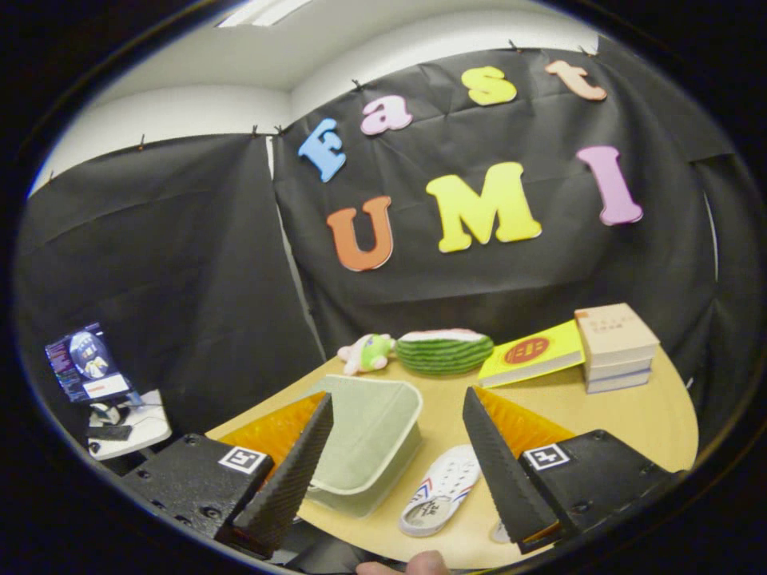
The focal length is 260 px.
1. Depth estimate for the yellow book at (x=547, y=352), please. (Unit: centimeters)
53.4 centimeters
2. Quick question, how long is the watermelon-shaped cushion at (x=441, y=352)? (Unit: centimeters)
28.0 centimeters
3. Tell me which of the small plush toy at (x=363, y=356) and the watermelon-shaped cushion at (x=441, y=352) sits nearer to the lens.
the watermelon-shaped cushion
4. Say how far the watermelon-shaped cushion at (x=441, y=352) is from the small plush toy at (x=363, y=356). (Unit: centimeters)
26.9 centimeters
